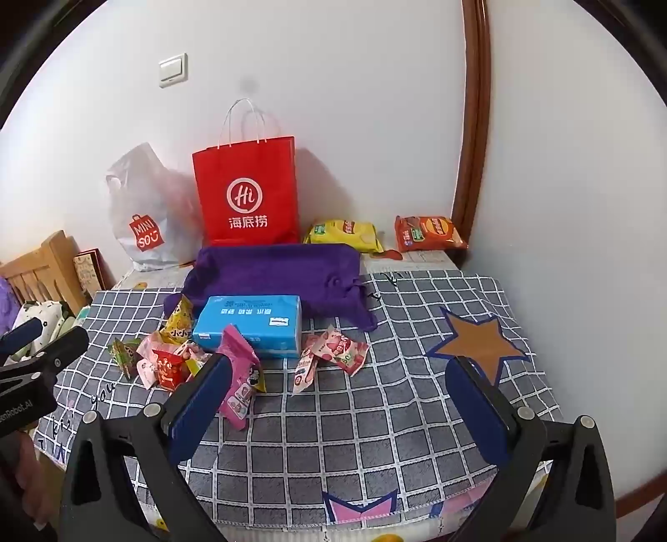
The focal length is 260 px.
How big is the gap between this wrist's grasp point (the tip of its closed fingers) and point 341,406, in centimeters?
20.6

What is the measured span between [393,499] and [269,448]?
15.3 cm

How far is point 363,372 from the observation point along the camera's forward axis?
35.2 centimetres

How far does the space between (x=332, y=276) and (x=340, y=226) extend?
7.02 inches

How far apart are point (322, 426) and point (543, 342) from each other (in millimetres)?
464

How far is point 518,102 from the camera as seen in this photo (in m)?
0.367

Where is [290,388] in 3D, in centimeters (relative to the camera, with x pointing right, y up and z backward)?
(-6.6, -14.3, -32.7)

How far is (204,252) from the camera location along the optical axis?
0.554 meters

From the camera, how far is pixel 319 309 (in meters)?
0.428

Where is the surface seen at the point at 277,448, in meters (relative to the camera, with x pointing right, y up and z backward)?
(-0.073, -0.193, -0.250)

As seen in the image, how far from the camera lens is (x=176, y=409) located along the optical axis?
6.4cm

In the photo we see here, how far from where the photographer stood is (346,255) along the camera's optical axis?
1.838ft

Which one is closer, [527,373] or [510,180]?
[527,373]

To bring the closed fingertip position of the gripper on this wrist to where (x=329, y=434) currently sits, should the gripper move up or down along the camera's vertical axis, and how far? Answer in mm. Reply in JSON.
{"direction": "down", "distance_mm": 144}

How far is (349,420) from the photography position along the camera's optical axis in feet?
0.928

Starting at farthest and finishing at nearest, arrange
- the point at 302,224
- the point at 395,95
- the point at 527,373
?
1. the point at 302,224
2. the point at 395,95
3. the point at 527,373

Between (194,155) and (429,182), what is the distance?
2.030 feet

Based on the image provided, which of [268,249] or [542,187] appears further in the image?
[268,249]

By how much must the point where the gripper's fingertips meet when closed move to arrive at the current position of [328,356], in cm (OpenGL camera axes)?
(-1.5, -6.4, -21.6)

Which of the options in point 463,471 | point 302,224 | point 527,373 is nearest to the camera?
point 463,471

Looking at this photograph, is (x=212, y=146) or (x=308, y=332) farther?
(x=212, y=146)

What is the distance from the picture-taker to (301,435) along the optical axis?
0.874 ft

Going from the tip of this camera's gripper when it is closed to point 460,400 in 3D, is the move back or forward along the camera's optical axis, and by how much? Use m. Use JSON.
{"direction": "back", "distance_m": 0.040}

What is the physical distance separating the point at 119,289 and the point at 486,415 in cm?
69.9

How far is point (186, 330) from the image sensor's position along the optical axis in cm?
35.2

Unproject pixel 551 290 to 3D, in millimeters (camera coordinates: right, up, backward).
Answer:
(426, -13, -384)

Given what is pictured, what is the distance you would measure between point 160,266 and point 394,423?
25.69 inches
